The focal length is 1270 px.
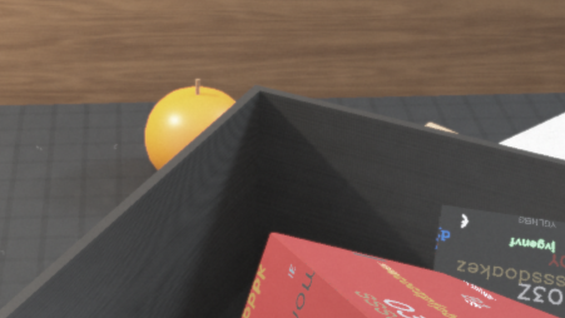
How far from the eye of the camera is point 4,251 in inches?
28.64

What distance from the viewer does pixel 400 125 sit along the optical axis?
62.4 centimetres

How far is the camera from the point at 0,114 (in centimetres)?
87.2

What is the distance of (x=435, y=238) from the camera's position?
645 mm

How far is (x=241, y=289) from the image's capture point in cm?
69.6

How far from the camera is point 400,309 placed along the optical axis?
0.413 metres

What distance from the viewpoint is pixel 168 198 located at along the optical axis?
583 millimetres

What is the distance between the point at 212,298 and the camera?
2.170 ft

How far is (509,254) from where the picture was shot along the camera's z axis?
1.648 feet
